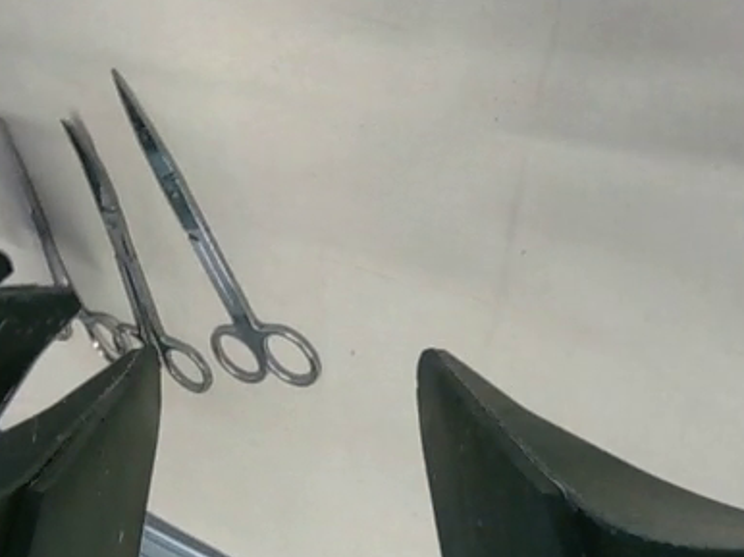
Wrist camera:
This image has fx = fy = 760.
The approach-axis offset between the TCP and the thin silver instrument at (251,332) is 9.2 centimeters.
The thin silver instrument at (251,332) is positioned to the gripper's left.
